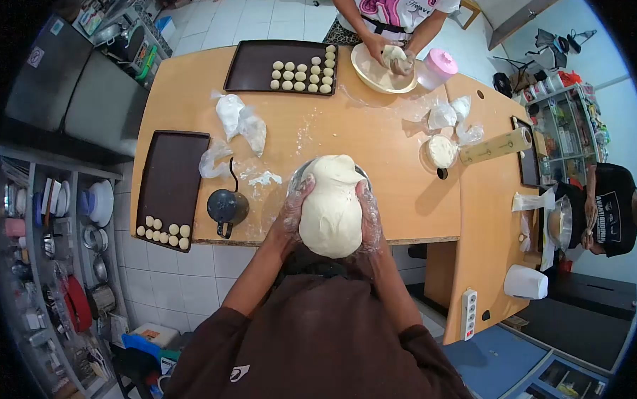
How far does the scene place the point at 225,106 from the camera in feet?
1.894

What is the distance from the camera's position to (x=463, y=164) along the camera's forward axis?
672 mm

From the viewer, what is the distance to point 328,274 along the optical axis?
38.2cm

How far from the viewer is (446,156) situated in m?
0.657

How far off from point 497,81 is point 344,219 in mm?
2838

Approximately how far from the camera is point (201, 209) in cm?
58.8

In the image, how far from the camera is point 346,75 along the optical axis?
26.21 inches

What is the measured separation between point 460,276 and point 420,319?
0.471 meters

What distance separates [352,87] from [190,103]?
21.41 inches

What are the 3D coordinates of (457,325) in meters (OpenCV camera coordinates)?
(0.569, 0.506, 0.641)

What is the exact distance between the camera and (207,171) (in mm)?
552

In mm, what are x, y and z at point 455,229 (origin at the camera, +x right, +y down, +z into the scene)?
(492, 103, 662)

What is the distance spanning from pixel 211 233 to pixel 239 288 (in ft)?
1.035

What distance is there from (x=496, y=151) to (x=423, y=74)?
38.0 cm

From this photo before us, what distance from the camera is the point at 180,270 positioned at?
122.5cm

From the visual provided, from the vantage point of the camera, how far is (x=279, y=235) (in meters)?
0.379

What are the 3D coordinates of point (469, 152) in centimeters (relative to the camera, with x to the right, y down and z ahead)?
(54.1, -17.7, 63.4)

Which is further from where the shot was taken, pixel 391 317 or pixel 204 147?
pixel 204 147

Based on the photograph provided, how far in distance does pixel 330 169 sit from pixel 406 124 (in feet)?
1.652

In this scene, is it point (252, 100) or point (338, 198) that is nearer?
point (338, 198)
